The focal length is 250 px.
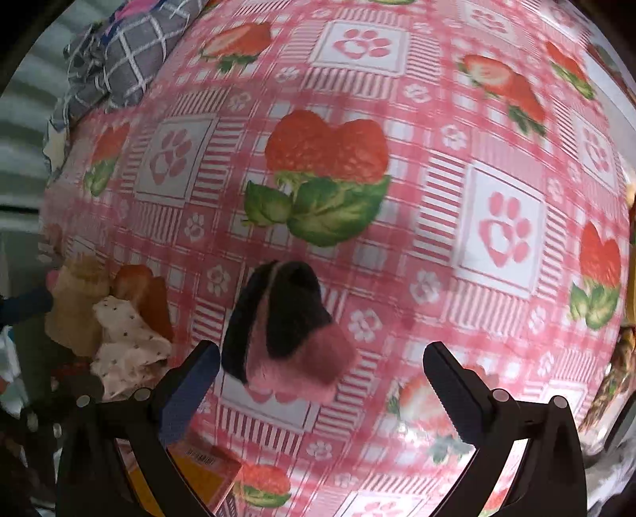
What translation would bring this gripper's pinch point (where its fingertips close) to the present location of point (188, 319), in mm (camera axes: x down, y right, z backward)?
(-8, -83, -9)

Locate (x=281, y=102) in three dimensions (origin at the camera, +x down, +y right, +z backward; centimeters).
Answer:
(-10.2, -2.1, -11.9)

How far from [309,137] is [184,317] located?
0.131 metres

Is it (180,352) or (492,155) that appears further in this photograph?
(180,352)

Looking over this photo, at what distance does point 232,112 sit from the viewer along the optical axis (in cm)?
12.8

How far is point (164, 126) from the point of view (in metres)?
0.144

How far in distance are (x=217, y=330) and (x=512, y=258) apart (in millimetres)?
164

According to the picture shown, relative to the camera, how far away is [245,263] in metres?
0.127

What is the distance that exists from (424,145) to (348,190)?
45 millimetres

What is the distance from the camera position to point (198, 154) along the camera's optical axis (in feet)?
0.436

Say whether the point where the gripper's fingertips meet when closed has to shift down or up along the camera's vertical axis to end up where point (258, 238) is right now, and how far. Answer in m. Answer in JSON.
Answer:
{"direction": "up", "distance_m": 0.055}

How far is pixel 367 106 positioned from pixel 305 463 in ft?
0.686

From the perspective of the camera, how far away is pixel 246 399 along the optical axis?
0.415 feet

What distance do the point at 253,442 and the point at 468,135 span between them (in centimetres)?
21.7

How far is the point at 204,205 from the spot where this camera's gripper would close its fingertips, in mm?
102

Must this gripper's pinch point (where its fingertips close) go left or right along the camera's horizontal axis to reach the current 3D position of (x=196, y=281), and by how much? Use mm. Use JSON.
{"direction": "left", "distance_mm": 74}

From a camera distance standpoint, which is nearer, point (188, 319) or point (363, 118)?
point (363, 118)

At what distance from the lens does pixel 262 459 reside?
0.418ft

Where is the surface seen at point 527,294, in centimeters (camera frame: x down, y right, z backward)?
(1.0, 10.4, -9.0)

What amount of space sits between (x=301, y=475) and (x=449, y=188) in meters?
0.188

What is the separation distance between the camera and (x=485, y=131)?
9.1cm

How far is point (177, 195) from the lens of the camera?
137mm

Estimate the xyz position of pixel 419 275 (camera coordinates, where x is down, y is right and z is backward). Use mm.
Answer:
(1, 45, -104)

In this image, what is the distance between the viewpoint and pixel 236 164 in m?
0.126
